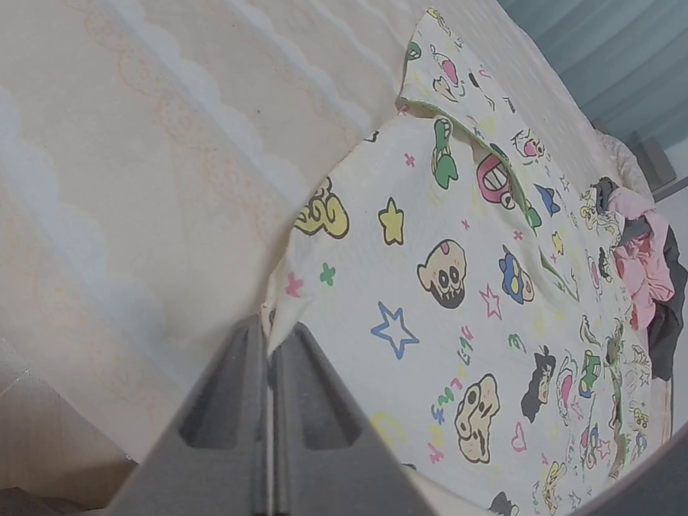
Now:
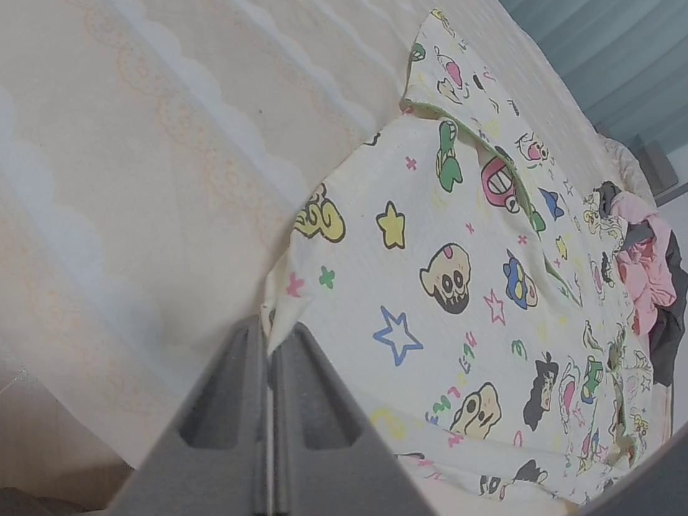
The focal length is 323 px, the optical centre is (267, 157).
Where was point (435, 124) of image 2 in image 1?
[430, 123]
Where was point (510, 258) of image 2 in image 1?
[506, 254]
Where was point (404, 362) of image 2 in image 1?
[404, 355]
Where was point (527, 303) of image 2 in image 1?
[523, 298]
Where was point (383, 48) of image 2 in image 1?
[379, 48]
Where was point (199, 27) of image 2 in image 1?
[198, 29]
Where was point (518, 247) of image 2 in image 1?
[513, 242]
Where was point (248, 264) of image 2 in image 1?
[248, 260]
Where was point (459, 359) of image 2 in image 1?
[458, 352]
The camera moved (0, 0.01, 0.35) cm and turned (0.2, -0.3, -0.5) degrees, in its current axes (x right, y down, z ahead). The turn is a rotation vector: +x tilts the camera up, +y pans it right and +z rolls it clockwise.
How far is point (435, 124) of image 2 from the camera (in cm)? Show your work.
Match in image 1: (430, 123)
Lens distortion: too large to triangulate
Depth by eye ≈ 19.1 cm
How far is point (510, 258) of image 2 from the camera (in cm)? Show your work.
Match in image 1: (506, 254)
Lens distortion: too large to triangulate
Depth by eye ≈ 18.6 cm
